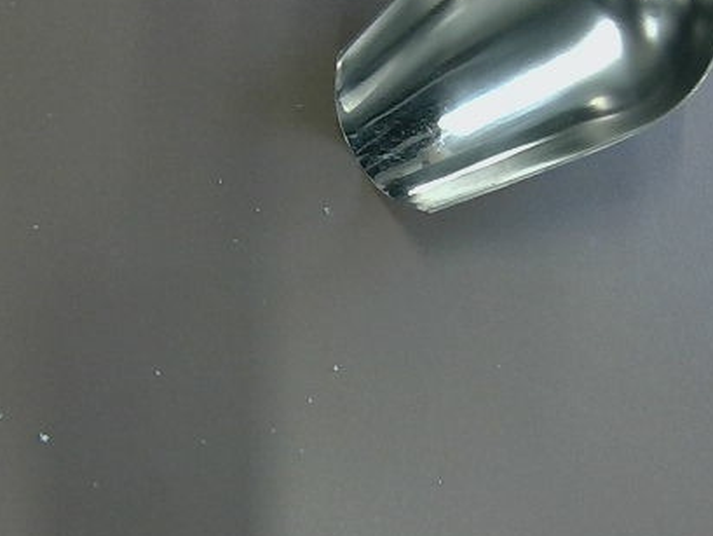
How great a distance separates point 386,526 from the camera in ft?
1.062

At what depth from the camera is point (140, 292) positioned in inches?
12.76

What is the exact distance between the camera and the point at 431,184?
311 millimetres

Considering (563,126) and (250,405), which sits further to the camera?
(250,405)

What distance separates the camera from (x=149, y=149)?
32.3 cm

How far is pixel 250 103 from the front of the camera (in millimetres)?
322

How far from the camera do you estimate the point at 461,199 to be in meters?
0.313

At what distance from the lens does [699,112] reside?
31.9 centimetres

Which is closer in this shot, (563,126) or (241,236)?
(563,126)

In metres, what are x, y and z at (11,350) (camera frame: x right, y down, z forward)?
(-0.136, 0.032, 0.325)

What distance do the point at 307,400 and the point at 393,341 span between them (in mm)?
41

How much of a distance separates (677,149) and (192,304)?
0.204 metres

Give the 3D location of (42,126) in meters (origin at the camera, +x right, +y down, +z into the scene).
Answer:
(-0.124, -0.056, 0.324)

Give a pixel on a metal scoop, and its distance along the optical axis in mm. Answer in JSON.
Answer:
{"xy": [546, 28], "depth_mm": 295}

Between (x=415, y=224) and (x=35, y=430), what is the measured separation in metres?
0.171

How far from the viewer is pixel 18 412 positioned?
326 mm

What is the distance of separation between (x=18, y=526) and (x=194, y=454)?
7.5cm
